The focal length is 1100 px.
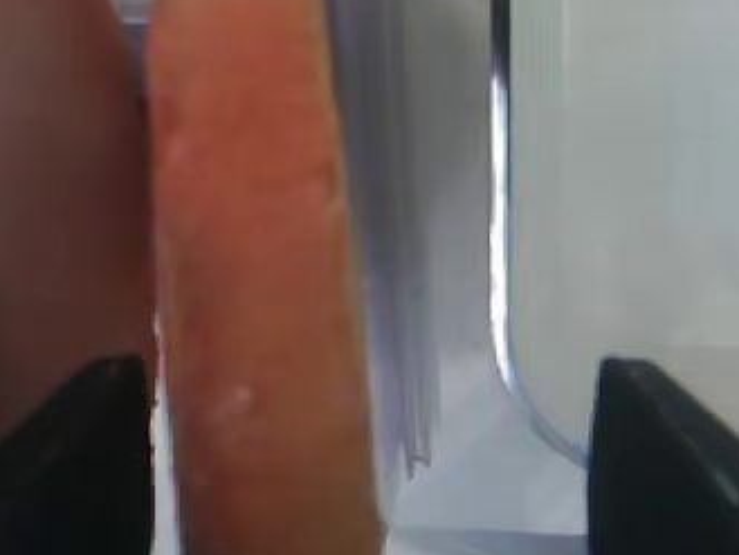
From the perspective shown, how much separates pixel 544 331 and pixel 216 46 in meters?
0.112

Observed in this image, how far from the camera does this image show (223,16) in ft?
0.311

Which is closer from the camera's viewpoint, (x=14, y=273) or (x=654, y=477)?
(x=654, y=477)

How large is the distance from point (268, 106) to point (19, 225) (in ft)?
0.154

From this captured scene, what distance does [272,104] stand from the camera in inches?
3.53

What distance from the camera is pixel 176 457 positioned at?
0.089 meters

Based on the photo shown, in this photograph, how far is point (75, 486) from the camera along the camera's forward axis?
3.79 inches

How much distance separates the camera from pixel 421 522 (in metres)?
0.220

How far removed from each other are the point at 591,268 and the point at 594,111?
0.028 metres

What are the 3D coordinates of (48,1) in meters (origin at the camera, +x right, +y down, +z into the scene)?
(-0.039, -0.034, 0.131)

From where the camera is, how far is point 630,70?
6.48 inches

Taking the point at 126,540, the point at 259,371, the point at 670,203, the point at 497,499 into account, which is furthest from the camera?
the point at 497,499

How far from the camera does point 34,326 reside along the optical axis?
12.8 centimetres

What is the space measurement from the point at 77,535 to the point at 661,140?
11.0 centimetres

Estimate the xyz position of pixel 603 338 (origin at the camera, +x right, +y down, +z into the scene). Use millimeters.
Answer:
(40, 10, 190)

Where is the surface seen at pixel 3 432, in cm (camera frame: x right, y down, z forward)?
(-3.9, 1.6, 12.1)

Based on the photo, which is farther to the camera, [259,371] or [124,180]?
[124,180]

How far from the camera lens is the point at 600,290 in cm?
18.6

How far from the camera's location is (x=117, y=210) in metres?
0.154

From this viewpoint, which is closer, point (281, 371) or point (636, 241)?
point (281, 371)

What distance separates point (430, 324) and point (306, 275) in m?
0.109

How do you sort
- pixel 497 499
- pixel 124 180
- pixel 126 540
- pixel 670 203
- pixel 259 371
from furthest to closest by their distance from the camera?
pixel 497 499
pixel 670 203
pixel 124 180
pixel 126 540
pixel 259 371

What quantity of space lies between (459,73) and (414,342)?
2.03 inches
